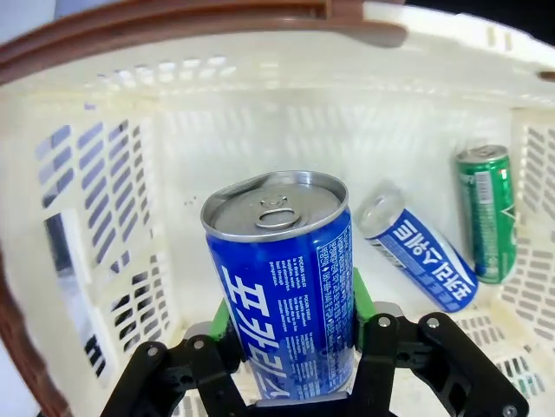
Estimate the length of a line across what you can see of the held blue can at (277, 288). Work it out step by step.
Real size ≈ 4.8 cm
Endpoints: (225, 300), (353, 271)
Apparent size = √((353 - 225)² + (300 - 271)²) = 131 px
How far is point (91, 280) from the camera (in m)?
0.163
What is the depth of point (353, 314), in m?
0.120
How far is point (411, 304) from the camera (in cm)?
31.3
